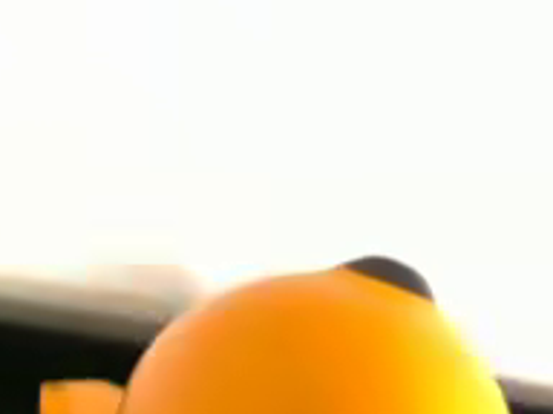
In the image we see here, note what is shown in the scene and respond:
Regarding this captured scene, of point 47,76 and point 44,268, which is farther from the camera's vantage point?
point 47,76

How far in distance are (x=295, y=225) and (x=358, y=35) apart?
0.192ft

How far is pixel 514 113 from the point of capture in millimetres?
229

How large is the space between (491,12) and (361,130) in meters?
0.050

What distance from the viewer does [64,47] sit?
254 mm

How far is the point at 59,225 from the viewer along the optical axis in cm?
22.0

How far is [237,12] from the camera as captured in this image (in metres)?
0.254

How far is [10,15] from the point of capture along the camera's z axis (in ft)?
0.857

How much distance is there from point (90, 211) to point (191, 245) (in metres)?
0.027

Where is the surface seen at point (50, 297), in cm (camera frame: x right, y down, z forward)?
(-5.3, 2.1, 21.5)

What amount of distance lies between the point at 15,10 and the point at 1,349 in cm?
11.3

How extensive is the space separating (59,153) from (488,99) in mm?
105

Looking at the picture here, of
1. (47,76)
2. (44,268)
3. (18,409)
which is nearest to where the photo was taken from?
(44,268)

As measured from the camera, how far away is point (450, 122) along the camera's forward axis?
22.8cm

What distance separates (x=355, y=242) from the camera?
212 millimetres

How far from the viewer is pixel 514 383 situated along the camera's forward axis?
0.631 feet

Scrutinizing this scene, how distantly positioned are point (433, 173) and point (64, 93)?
0.316 feet

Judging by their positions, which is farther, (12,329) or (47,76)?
(12,329)

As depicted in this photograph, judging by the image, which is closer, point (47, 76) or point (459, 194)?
point (459, 194)

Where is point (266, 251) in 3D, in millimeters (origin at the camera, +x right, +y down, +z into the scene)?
(-2, 10, 213)

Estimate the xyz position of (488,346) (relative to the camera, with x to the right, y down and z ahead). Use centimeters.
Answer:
(4.4, 3.0, 19.6)

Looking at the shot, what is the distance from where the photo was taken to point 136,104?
24.0 centimetres

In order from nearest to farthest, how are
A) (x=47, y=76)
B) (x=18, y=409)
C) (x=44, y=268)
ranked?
(x=44, y=268) → (x=47, y=76) → (x=18, y=409)
